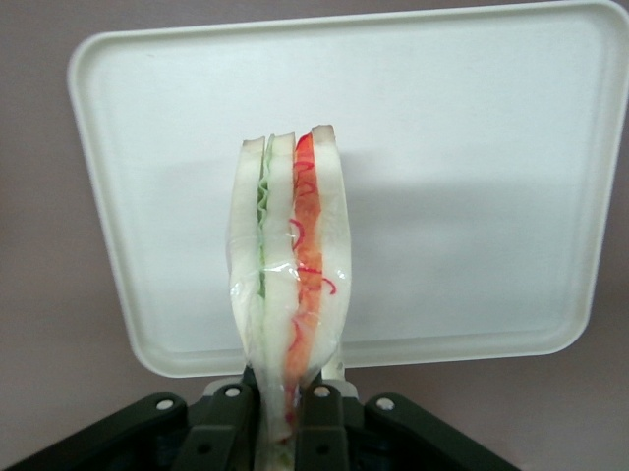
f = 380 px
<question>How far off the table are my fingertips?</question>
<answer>About 14.8 cm</answer>
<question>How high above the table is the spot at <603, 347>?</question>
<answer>About 0.0 cm</answer>
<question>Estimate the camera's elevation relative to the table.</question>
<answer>About 28.9 cm</answer>
